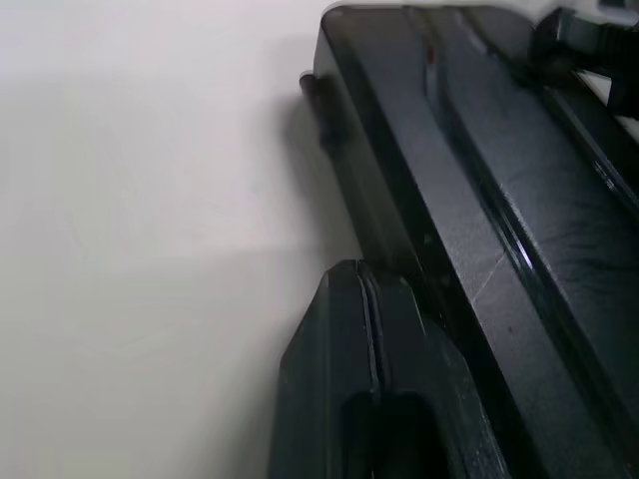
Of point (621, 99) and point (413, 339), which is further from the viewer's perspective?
point (621, 99)

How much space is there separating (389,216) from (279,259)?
1.30 inches

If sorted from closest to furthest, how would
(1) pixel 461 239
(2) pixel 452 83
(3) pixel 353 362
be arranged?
(3) pixel 353 362, (1) pixel 461 239, (2) pixel 452 83

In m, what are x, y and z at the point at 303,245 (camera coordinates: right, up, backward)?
(-0.005, -0.001, -0.108)

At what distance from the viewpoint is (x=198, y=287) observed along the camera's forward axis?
0.097m

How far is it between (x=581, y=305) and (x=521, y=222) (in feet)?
0.066

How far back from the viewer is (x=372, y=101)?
0.098 m

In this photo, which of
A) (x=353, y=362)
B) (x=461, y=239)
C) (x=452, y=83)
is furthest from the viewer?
(x=452, y=83)

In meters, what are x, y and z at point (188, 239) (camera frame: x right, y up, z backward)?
(-0.034, 0.000, -0.103)

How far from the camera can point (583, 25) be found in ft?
0.364

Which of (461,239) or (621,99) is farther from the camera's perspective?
(621,99)

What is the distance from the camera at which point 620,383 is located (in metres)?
0.068

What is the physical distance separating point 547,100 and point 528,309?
0.218ft

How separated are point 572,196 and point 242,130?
0.093 m

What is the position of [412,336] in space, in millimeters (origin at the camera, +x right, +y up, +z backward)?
(15, -16, -64)

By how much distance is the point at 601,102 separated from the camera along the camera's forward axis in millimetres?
110

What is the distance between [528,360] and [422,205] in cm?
3.5

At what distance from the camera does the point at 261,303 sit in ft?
0.320

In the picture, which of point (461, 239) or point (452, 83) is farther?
point (452, 83)

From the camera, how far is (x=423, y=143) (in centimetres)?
9.2

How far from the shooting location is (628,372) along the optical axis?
7.0 cm

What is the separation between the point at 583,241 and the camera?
0.084m
